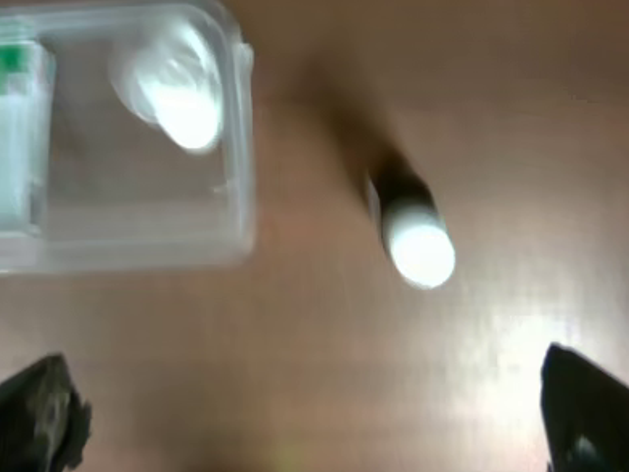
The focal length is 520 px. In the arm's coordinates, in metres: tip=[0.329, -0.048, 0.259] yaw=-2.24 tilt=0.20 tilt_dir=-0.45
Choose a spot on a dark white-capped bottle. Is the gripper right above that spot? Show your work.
Dark white-capped bottle: at (407, 231)
Spot straight below the gripper: (306, 153)
Error right in the image ≈ 0.050 m
Error up in the image ≈ -0.020 m
Image right, in the arm's axes = (cos(yaw), sin(yaw)) = (cos(-2.24), sin(-2.24)) = (-0.620, -0.784)
Image up, in the arm's axes = (-sin(yaw), cos(yaw)) = (0.784, -0.620)
Move = error right × image right + error up × image up = 0.050 × (-0.620, -0.784) + (-0.020) × (0.784, -0.620) = (-0.047, -0.027) m
Goal = tip + move = (0.329, -0.048) + (-0.047, -0.027) = (0.282, -0.075) m
Distance to move = √((-0.047)² + (-0.027)²) = 0.054 m
Lined up (within 0.02 m)? 0.054 ≥ 0.02, so no
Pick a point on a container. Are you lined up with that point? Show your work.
Container: at (245, 145)
Spot straight below the gripper: (306, 153)
Error right in the image ≈ -0.041 m
Error up in the image ≈ 0.006 m
Image right, in the arm's axes = (cos(yaw), sin(yaw)) = (cos(-2.24), sin(-2.24)) = (-0.620, -0.784)
Image up, in the arm's axes = (-sin(yaw), cos(yaw)) = (0.784, -0.620)
Move = error right × image right + error up × image up = -0.041 × (-0.620, -0.784) + 0.006 × (0.784, -0.620) = (0.030, 0.028) m
Goal = tip + move = (0.329, -0.048) + (0.030, 0.028) = (0.359, -0.020) m
Distance to move = √(0.030² + 0.028²) = 0.041 m
Lined up (within 0.02 m)? 0.041 ≥ 0.02, so no
